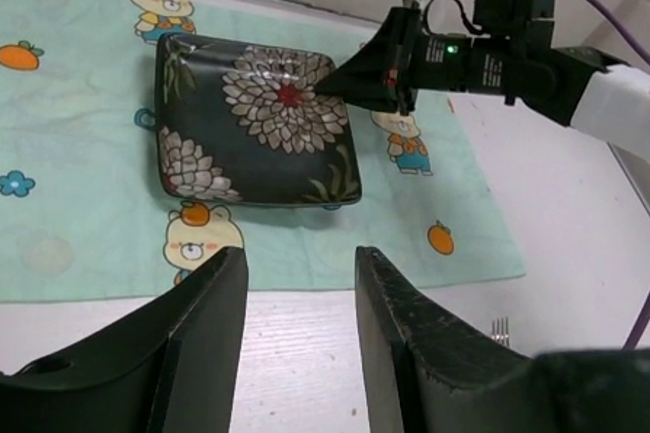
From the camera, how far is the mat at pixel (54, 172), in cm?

46.3 cm

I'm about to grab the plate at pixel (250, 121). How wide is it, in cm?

19.8 cm

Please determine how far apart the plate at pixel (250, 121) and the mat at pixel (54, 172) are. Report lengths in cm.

19.0 cm

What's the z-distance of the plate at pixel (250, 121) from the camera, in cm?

56.8 cm

